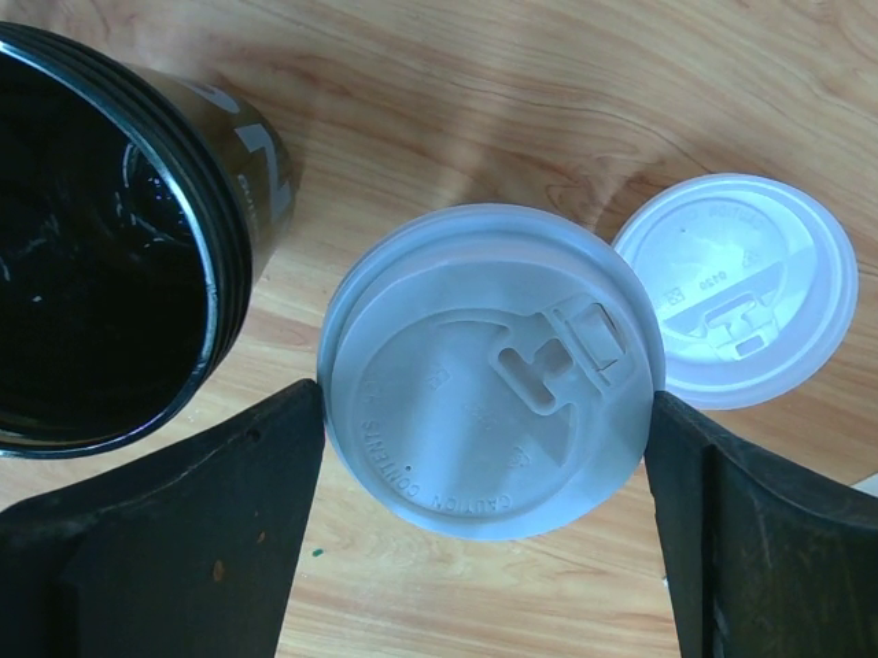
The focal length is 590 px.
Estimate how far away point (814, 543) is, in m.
0.064
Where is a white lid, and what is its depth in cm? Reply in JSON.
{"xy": [733, 246], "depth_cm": 22.8}
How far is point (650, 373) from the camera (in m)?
0.135
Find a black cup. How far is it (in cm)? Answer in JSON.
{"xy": [82, 315], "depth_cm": 16.3}
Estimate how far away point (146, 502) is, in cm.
7.6
